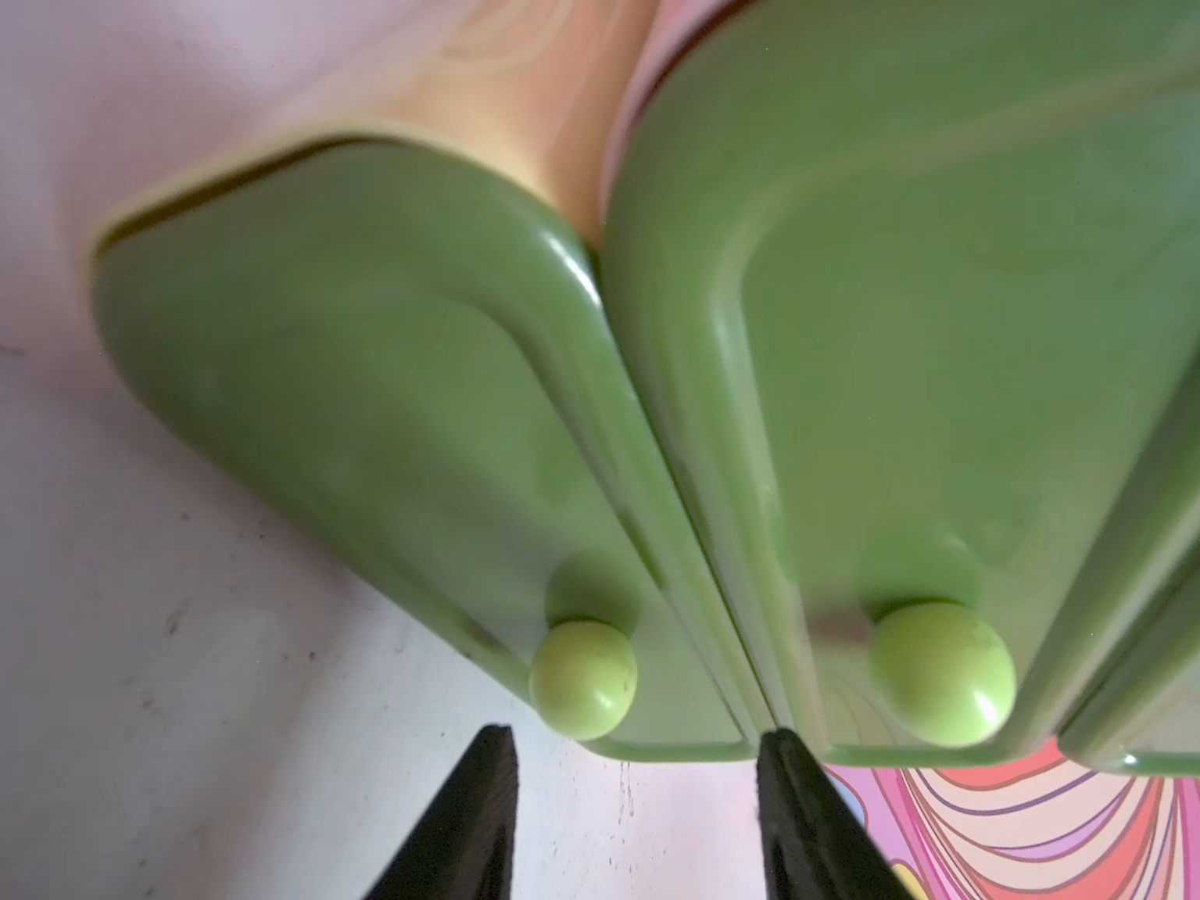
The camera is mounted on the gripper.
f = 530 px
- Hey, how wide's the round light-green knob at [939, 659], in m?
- 0.023 m
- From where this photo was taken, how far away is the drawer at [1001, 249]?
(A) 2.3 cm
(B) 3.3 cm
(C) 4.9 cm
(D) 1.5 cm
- C
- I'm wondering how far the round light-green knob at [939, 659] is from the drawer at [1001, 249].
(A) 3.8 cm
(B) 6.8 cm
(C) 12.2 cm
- B
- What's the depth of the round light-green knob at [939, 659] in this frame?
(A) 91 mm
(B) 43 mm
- A
